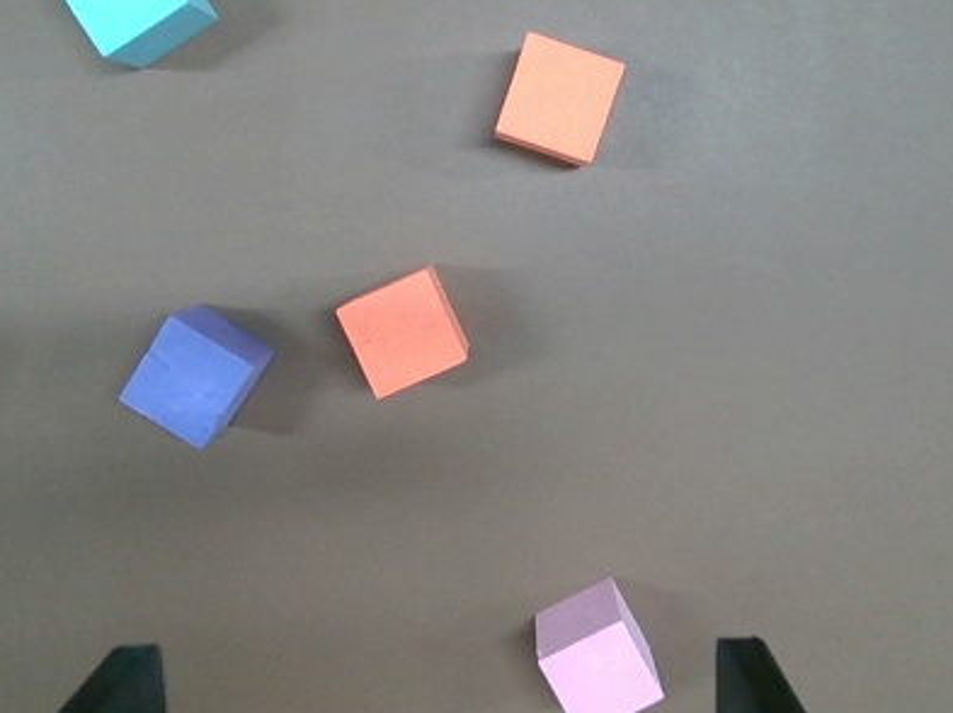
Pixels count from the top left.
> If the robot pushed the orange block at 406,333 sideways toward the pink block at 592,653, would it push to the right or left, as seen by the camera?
Right.
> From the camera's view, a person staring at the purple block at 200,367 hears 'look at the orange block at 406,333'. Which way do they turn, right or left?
Right.
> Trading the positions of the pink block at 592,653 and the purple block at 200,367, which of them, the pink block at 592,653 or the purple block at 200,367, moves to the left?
The pink block.
